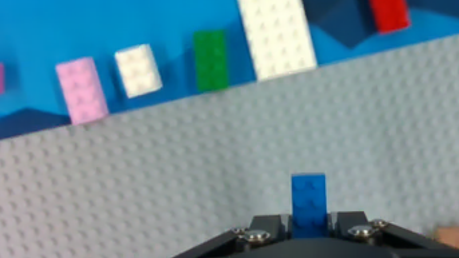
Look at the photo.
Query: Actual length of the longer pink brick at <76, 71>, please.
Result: About 1.3 inches.
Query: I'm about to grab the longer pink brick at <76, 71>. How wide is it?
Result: About 0.7 inches.
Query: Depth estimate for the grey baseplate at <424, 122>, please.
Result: About 13.0 inches.
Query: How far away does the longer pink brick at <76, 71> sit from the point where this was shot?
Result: About 12.4 inches.
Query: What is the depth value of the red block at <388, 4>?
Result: About 12.5 inches.
